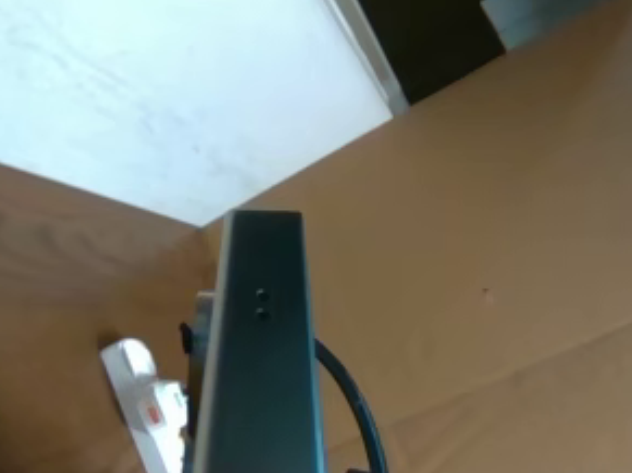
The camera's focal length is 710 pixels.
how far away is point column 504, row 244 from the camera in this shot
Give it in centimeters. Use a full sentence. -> The camera is separated from point column 504, row 244 by 103 centimeters.
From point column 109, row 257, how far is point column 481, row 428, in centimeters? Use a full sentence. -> Taking depth into account, point column 109, row 257 and point column 481, row 428 are 56 centimeters apart.
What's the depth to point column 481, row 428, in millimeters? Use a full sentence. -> The camera sees point column 481, row 428 at a depth of 1000 millimeters.
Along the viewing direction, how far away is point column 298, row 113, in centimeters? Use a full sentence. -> The z-distance from the camera to point column 298, row 113 is 94 centimeters.
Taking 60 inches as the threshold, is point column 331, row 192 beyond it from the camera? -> No
